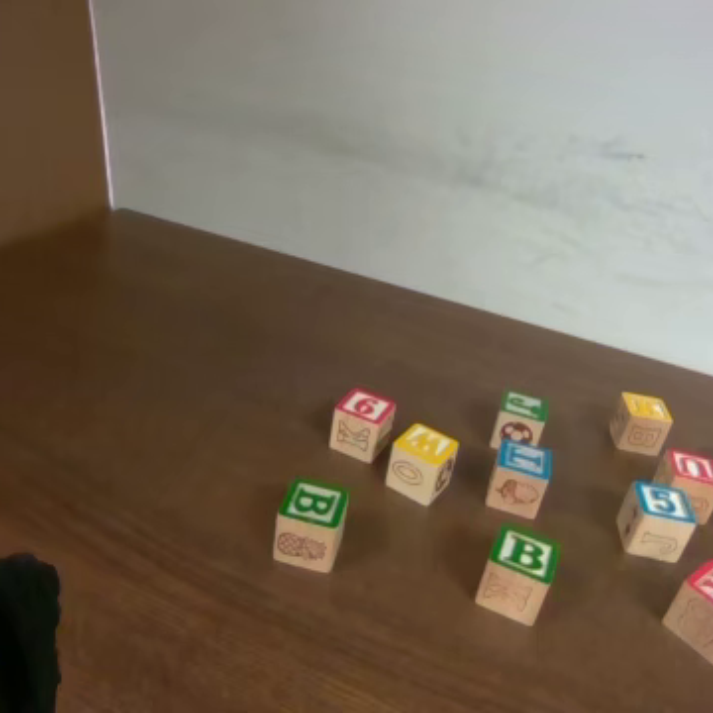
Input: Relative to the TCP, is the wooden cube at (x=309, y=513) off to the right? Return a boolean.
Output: False
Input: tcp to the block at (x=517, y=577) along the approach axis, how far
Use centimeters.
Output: 15.3 centimeters
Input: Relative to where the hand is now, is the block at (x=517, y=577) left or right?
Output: Right
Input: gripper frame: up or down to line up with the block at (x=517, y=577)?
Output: Down
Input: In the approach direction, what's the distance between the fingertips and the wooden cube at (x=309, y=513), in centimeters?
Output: 17.4 centimeters
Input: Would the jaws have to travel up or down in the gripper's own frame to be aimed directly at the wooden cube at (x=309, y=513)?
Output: Down
